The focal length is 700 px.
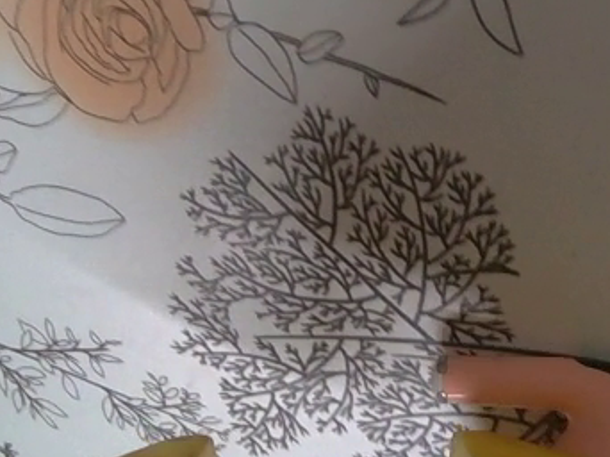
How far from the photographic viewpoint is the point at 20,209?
111 mm

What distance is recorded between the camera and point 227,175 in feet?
0.315

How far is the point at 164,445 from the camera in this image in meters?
0.088

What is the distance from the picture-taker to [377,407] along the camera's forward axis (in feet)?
0.339

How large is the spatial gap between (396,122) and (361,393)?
4.2 centimetres

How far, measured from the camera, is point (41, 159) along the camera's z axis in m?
0.106

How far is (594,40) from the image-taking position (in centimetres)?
7.4

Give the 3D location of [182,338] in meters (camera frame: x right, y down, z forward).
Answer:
(-0.019, 0.017, 0.111)

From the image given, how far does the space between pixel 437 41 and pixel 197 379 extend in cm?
6.6

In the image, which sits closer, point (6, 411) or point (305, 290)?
point (305, 290)

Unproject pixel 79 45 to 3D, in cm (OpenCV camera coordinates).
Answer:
(-3.1, -2.5, 9.6)

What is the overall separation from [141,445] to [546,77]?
0.091 m

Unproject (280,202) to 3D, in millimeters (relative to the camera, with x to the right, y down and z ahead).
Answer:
(-3, -4, 95)

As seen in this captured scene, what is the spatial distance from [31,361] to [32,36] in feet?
0.191

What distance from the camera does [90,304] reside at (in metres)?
0.115

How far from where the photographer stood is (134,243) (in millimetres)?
107

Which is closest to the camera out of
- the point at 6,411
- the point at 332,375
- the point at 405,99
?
the point at 405,99

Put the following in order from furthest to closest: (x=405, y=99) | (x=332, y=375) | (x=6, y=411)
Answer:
1. (x=6, y=411)
2. (x=332, y=375)
3. (x=405, y=99)

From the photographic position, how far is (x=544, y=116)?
0.079 metres

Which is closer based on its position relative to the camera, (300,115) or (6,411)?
(300,115)

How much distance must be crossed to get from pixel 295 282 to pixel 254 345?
14 mm

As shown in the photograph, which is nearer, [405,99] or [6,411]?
[405,99]
